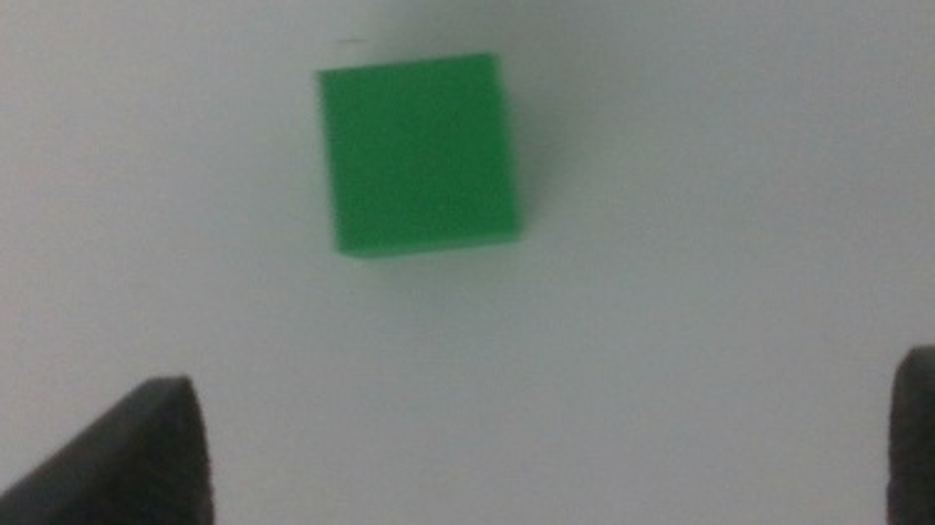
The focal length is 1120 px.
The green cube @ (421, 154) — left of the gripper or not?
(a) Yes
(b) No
(a) Yes
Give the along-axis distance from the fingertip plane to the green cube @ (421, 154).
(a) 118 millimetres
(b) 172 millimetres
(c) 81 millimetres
(b) 172 millimetres
